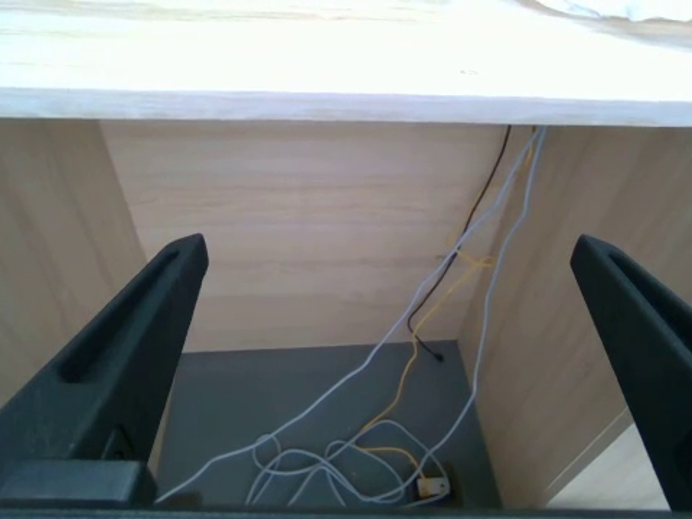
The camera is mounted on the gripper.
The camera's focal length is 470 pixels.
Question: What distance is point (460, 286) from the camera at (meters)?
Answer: approximately 1.137 meters

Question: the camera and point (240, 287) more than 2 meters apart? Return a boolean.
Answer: false

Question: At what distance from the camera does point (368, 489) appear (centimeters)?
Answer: approximately 104.0 centimeters

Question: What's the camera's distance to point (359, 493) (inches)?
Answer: approximately 40.7 inches

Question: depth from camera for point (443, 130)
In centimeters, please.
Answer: approximately 84.1 centimeters

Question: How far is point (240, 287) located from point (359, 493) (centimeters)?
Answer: approximately 52.5 centimeters

